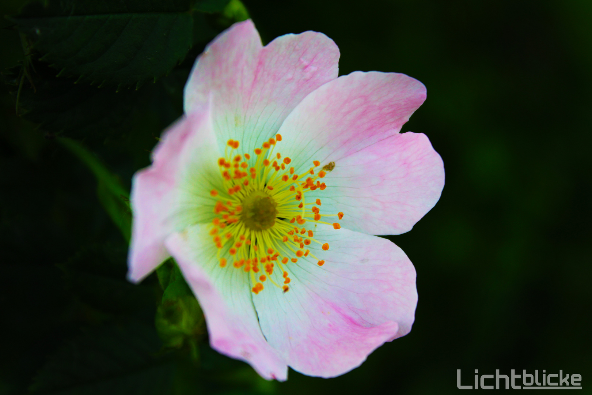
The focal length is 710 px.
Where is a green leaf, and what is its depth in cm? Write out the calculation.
Pixel: (105, 187)
Endpoints: (65, 137), (131, 237)
Apparent size = sqrt((131 - 65)^2 + (237 - 137)^2) = 120 px
True size: about 1.7 cm
Depth = focal length * true size / apparent size = 710 * 1.7 / 120 = 10.1 cm
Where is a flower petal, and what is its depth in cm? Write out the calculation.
Pixel: (171, 190)
Endpoints: (133, 281), (206, 106)
Apparent size = sqrt((206 - 133)^2 + (281 - 106)^2) = 190 px
True size: about 2.2 cm
Depth = focal length * true size / apparent size = 710 * 2.2 / 190 = 8.2 cm
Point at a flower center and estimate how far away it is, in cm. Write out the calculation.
Pixel: (266, 214)
Endpoints: (263, 288), (264, 143)
Apparent size = sqrt((264 - 263)^2 + (288 - 143)^2) = 145 px
True size: about 2.1 cm
Depth = focal length * true size / apparent size = 710 * 2.1 / 145 = 10.3 cm
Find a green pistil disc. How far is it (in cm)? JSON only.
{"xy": [258, 211], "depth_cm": 10.5}
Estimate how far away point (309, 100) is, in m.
0.095
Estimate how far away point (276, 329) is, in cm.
9.6
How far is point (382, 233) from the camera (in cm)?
10.2
